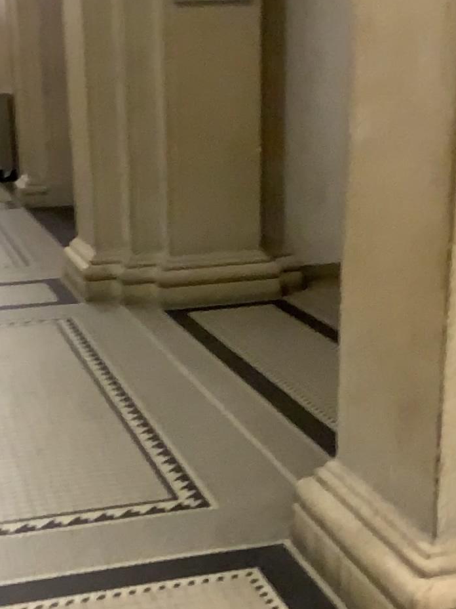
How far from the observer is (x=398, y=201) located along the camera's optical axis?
230 cm

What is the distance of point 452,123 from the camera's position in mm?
2139

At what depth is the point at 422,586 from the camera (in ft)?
7.30

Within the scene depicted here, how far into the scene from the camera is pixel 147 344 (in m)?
4.92

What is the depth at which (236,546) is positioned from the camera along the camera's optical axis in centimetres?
290

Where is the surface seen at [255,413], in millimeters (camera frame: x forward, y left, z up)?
(3967, -107, -417)

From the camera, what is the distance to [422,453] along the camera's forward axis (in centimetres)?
235

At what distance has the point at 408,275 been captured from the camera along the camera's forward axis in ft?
7.60

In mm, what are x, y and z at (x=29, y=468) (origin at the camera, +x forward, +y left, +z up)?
(3497, 680, -558)

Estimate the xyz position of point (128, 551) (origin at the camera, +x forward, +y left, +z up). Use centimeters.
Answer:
(287, 28, -70)

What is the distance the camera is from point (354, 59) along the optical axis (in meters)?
2.31

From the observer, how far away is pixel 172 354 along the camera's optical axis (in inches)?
187
